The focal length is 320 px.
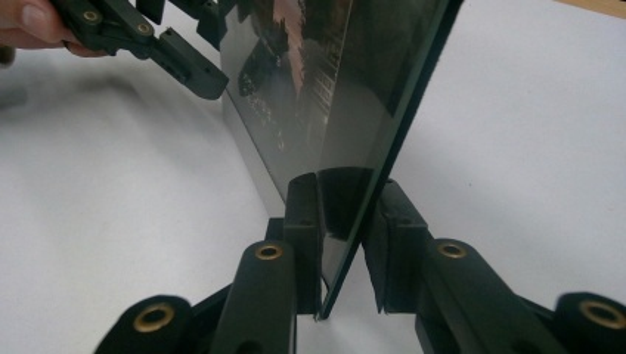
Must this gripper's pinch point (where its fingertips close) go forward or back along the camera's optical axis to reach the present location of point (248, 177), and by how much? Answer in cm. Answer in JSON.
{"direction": "forward", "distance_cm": 7.9}

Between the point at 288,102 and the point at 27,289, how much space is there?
16.0 cm

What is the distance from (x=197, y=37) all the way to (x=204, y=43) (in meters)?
0.015

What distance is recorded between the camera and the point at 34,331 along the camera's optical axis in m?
0.142

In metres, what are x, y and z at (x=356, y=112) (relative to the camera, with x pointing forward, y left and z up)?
(0.070, -0.010, 0.014)

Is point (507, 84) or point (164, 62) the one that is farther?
point (507, 84)

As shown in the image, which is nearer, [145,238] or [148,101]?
[145,238]

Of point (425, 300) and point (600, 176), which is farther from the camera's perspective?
point (600, 176)

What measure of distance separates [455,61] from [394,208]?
22.4 cm

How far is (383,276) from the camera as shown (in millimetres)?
75

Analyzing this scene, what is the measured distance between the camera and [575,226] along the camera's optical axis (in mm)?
157

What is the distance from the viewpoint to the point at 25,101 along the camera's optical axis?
0.840ft

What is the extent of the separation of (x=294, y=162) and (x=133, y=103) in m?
0.196

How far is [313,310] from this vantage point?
7.5 centimetres

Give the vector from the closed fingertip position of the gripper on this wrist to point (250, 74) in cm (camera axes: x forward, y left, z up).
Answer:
(4.9, 4.0, 5.8)

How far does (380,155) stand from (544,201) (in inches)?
5.87

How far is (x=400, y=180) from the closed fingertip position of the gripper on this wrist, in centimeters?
8.1

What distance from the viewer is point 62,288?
15.3 cm

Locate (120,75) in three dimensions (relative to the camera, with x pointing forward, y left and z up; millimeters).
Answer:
(273, 164, 86)

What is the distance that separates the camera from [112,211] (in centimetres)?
18.1

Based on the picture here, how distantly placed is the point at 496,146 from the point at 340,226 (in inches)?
6.06

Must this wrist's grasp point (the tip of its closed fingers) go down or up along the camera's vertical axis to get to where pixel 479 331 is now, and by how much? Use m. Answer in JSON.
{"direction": "down", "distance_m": 0.017}

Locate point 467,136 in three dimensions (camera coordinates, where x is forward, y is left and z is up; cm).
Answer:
(20.1, -9.7, 2.5)

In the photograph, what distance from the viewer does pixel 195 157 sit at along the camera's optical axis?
205mm

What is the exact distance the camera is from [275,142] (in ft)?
0.438

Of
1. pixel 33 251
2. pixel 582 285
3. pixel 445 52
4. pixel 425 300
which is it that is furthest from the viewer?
pixel 445 52

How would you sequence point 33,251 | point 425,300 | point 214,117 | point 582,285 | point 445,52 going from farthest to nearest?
point 445,52 → point 214,117 → point 33,251 → point 582,285 → point 425,300
